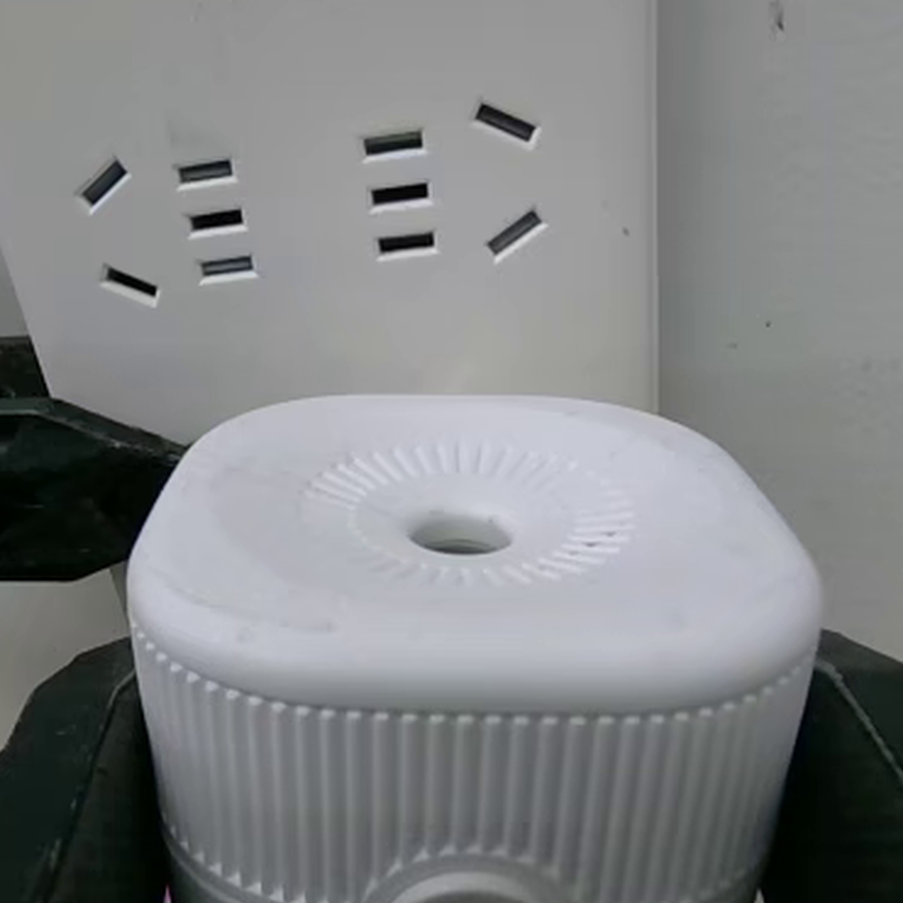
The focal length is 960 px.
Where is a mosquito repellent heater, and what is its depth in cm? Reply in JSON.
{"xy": [469, 728], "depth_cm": 6.4}
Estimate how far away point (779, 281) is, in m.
0.174
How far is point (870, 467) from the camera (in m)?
0.187
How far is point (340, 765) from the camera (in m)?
0.066
